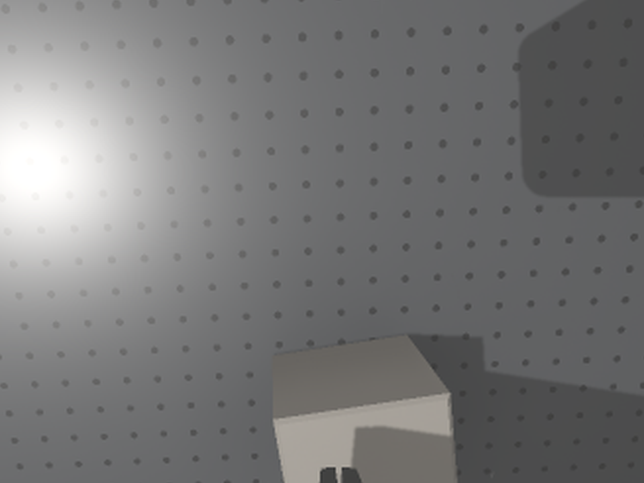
Is the cube located at column 370, row 430 farther from the camera than the spot at column 36, row 285? Write 1 for yes and 0 for no.
Answer:
0
what is distance of the spot at column 570, row 289 to the camera
Measure in mm. Roughly is fine.
Answer:
142
In this picture, how far from the camera is the spot at column 450, row 207? Measure in mm. Roughly is fine.
Answer:
135
Guess how far the spot at column 26, row 50 is from the lens. Measure in mm. Roughly is fine.
Answer:
119
From where this photo was taken, how far away is the spot at column 10, row 368? Measure in mm. Roughly is fine.
Answer:
130
Distance from the spot at column 36, row 285 to the cube located at column 370, row 430? Measure in mm. Roughly is fine.
Answer:
90
Is the spot at column 26, row 154 less than 200 mm out from the lens? Write 1 for yes and 0 for no.
Answer:
1
From the camera, how far is the spot at column 146, row 12? Measure in mm. Roughly is fine.
Answer:
120
